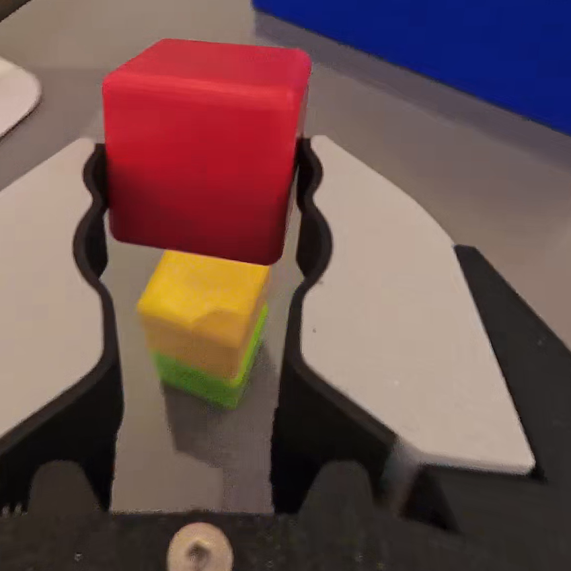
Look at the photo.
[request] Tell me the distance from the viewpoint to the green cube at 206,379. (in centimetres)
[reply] Approximately 24.5 centimetres.
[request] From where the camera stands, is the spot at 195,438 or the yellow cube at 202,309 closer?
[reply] The yellow cube at 202,309, I think.
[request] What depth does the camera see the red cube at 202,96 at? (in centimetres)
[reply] That's 10.0 centimetres.
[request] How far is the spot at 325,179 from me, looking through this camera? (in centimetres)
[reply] Roughly 10.9 centimetres from the viewpoint.
